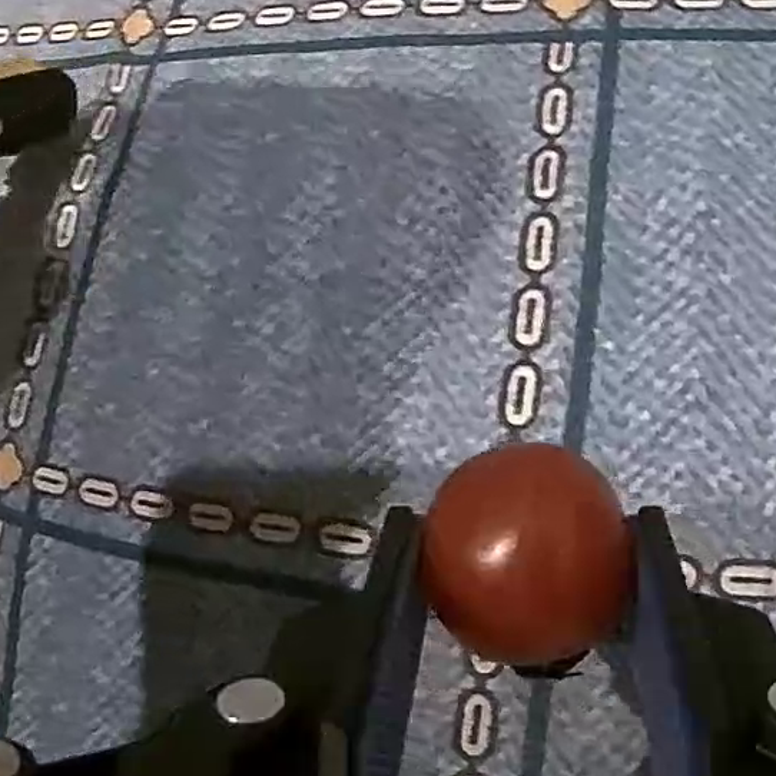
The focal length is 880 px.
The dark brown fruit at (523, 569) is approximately 2.7 centimeters in width.
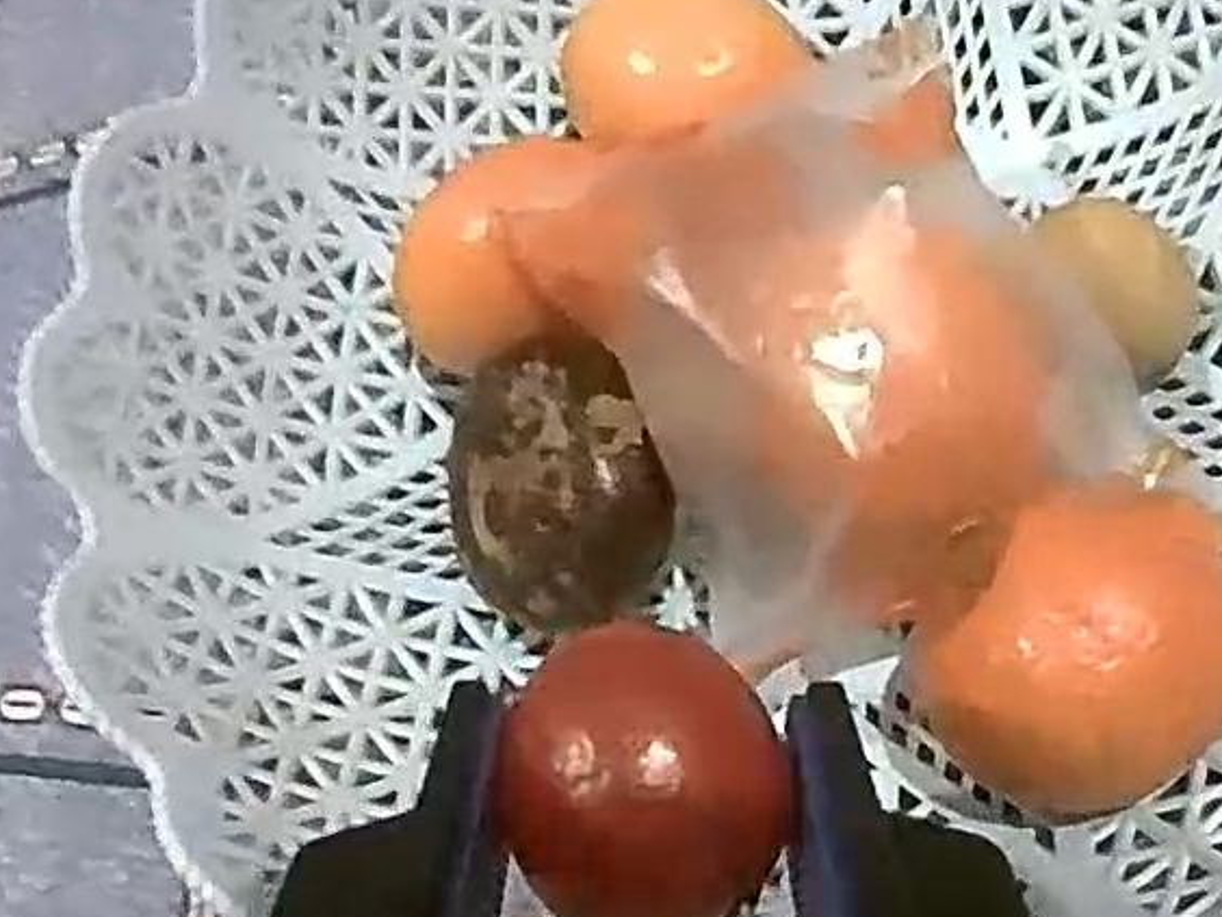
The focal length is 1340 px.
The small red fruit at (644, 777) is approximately 2.6 centimeters in width.
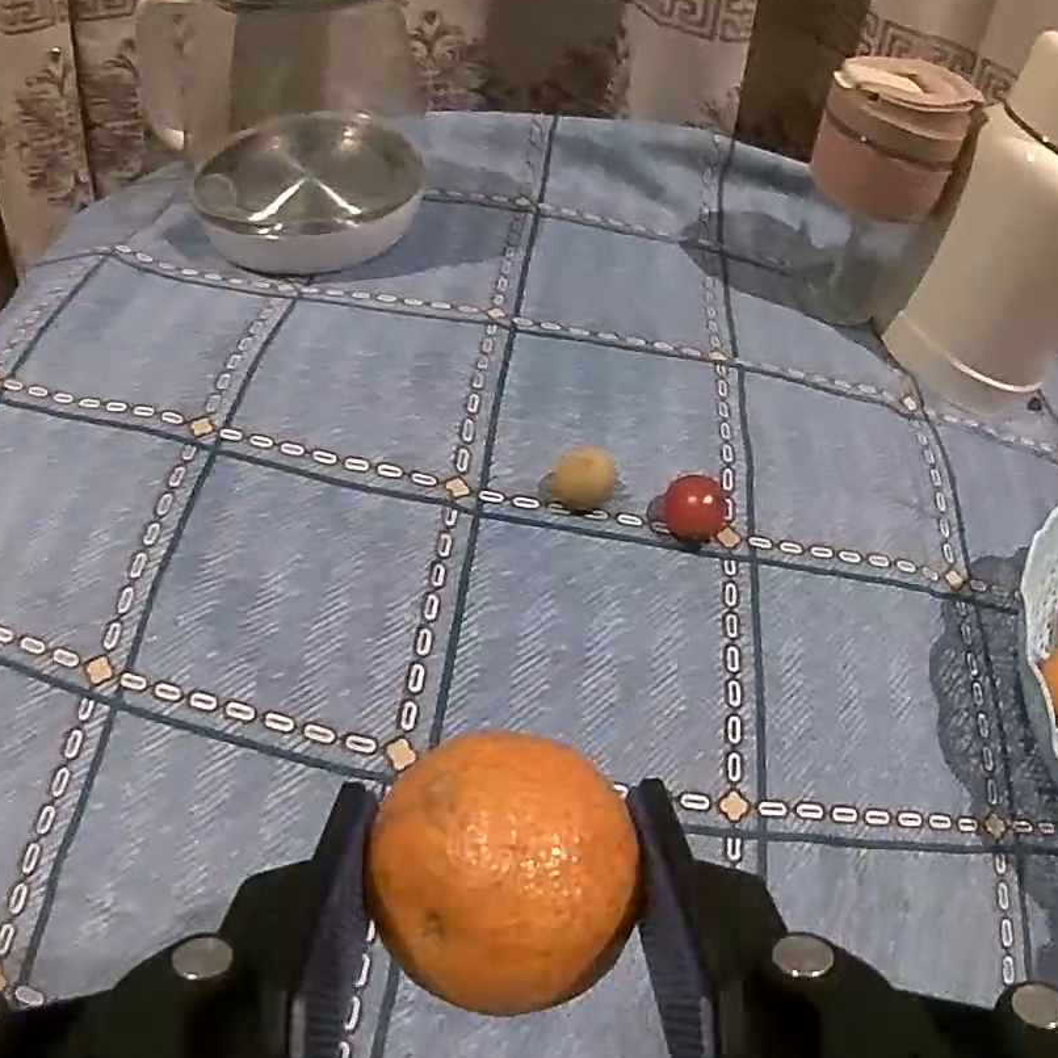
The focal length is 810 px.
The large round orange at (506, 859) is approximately 3.6 centimeters in width.
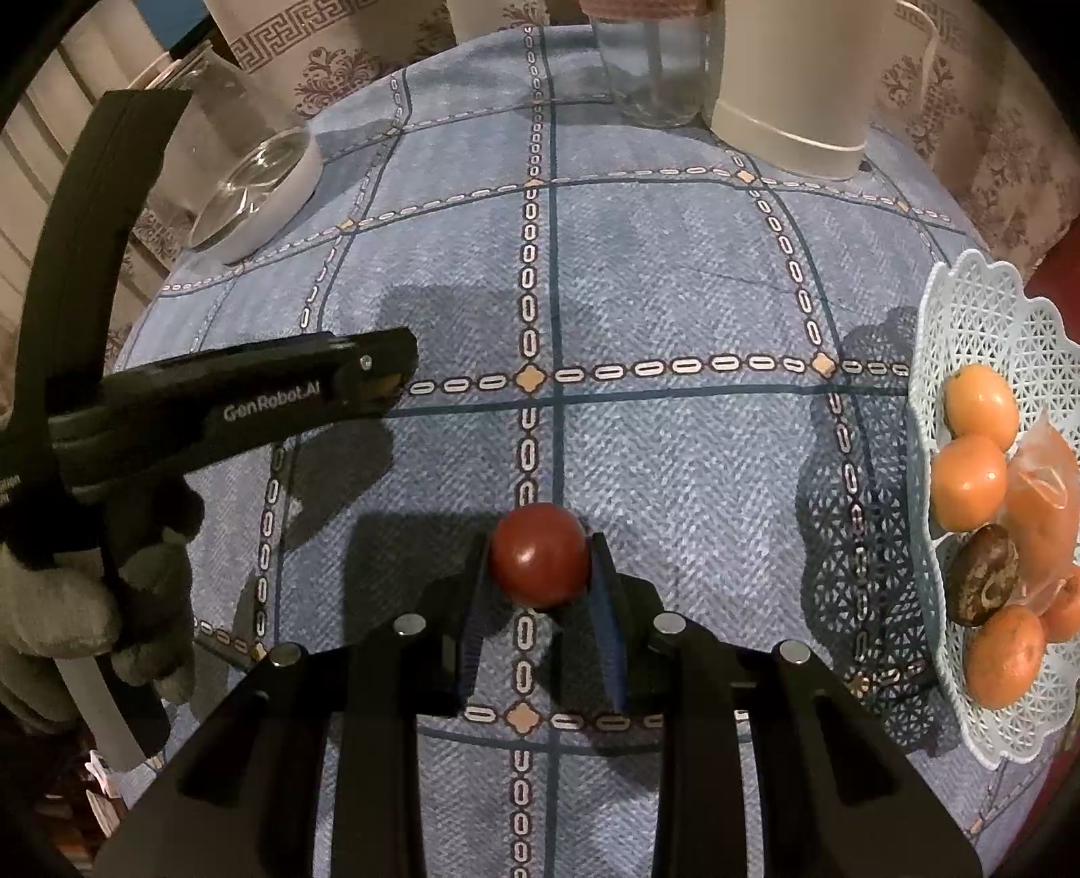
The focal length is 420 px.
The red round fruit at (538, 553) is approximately 2.7 centimeters in width.
